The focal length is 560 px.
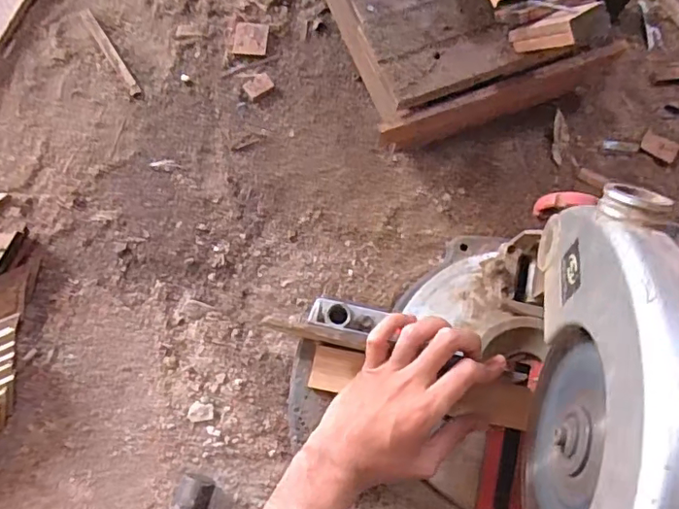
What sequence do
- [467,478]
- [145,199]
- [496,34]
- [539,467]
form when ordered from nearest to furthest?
[539,467] → [467,478] → [496,34] → [145,199]

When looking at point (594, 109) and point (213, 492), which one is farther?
point (594, 109)

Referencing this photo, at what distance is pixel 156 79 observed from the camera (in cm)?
58.5

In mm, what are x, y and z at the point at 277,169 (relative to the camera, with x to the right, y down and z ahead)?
(-62, -85, 558)

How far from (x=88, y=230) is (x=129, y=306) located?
3.51 inches

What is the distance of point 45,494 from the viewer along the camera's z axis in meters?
0.485

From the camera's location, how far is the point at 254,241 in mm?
538

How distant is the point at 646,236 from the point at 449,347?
15.6 cm

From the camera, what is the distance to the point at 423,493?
0.483 meters

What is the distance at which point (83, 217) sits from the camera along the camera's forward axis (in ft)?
1.802

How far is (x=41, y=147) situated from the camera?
0.567m

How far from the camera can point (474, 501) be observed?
0.445m

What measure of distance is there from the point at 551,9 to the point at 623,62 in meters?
0.190

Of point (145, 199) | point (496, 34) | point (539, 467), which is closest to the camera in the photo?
point (539, 467)

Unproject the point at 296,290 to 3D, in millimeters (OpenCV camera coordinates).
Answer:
(-40, 35, 527)

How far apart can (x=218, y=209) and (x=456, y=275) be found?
0.237 meters

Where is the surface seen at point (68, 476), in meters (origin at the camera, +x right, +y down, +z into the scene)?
(-0.240, 0.197, 0.487)

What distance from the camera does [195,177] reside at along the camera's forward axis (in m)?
0.558

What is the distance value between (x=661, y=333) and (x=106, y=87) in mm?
552

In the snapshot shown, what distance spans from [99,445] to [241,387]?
0.136 m

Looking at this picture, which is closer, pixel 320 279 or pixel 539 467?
pixel 539 467

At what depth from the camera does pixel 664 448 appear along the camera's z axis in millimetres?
234

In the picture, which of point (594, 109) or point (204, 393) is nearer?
point (204, 393)
